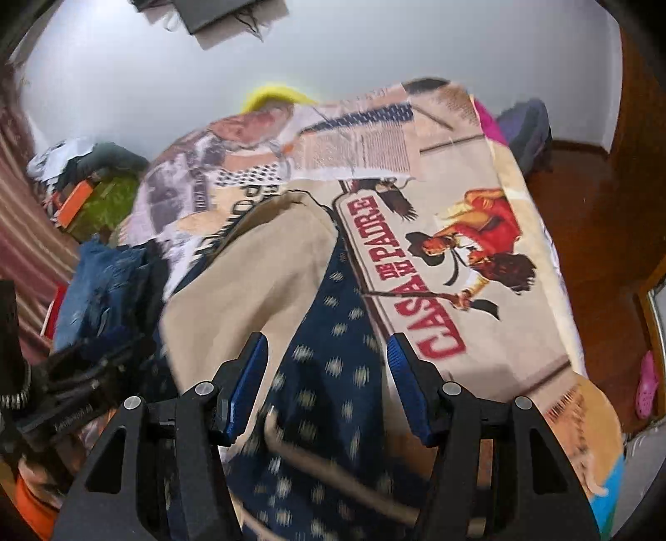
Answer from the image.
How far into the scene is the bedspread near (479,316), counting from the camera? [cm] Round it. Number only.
18
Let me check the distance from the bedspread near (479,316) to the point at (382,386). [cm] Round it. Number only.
10
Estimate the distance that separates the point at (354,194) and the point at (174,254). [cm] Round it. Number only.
27
